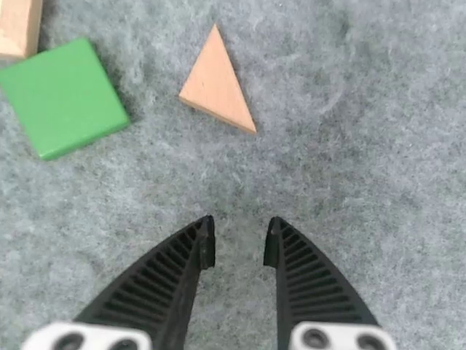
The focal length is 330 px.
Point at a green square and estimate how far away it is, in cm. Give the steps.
Position in the image: (60, 92)
Edge pixels: (40, 54), (85, 144)
Size in the image = √((85 - 40)² + (144 - 54)²) = 101 px
Real size ≈ 3.6 cm
Distance = focal length · real size / size in the image = 330 · 3.6 / 101 = 11.8 cm
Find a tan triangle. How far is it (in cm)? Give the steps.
Position in the image: (211, 90)
Edge pixels: (181, 99), (236, 78)
Size in the image = √((236 - 181)² + (99 - 78)²) = 59 px
Real size ≈ 2.4 cm
Distance = focal length · real size / size in the image = 330 · 2.4 / 59 = 13.4 cm
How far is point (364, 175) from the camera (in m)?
0.156
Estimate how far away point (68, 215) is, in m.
0.132
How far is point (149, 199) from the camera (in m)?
0.136
